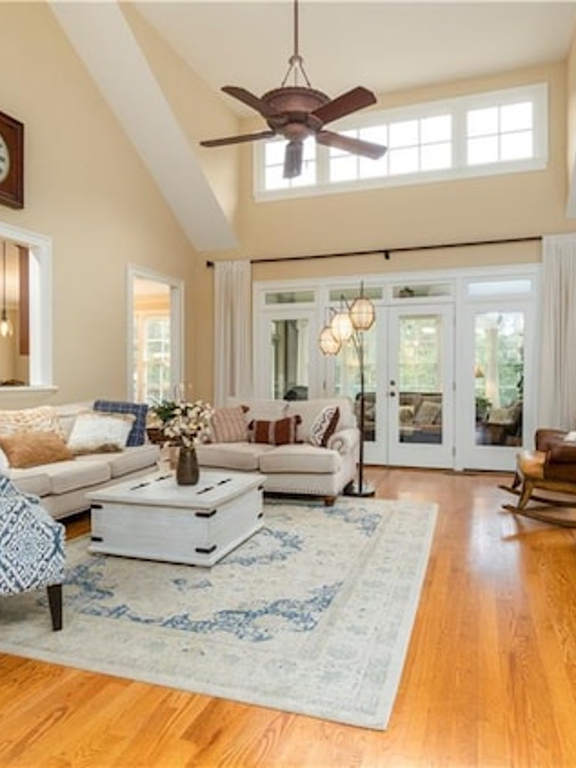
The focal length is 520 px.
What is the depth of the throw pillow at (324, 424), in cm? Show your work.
Edges: (332, 405), (317, 447)
Real size: about 39.1 cm
Apparent size = sqrt((332 - 317)^2 + (447 - 405)^2) = 45 px
Depth = focal length * real size / apparent size = 520 * 39.1 / 45 = 451.8 cm
